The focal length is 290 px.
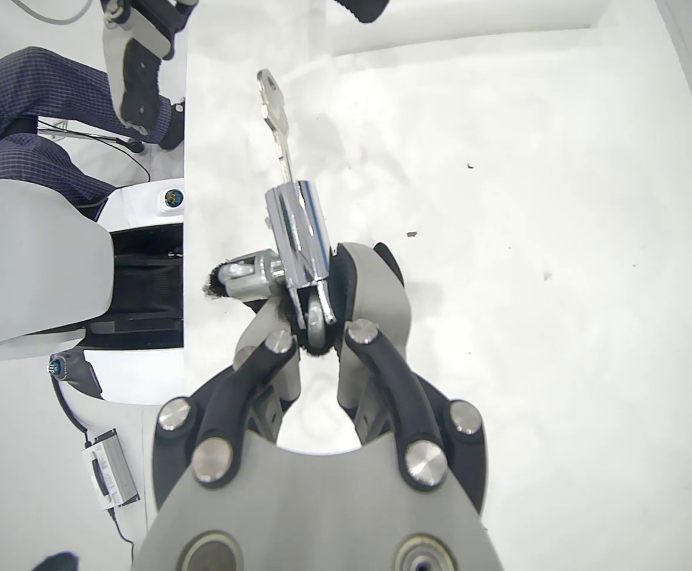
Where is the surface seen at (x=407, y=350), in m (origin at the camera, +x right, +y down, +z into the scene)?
(0.061, 0.068, 0.303)

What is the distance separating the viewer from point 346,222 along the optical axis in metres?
0.320

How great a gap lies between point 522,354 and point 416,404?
26.6 centimetres

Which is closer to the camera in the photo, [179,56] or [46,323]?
[46,323]

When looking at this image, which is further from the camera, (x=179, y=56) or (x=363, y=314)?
(x=179, y=56)

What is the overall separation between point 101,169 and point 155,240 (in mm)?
853

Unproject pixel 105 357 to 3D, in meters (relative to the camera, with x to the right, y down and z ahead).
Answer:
(-0.610, 0.184, 0.668)

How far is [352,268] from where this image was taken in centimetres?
8.9

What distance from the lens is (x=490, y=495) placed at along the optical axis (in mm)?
282

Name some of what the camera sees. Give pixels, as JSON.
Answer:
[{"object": "cable end fitting", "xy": [245, 271]}]

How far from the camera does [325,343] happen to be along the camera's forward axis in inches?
3.57

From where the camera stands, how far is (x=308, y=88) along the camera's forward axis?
0.335 m

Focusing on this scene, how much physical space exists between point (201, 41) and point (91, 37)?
174.5cm

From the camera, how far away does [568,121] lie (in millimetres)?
281

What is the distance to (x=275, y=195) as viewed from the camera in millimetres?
91

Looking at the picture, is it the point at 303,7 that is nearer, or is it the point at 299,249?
the point at 299,249

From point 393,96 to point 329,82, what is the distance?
3.28 inches

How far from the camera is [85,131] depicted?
1147 millimetres
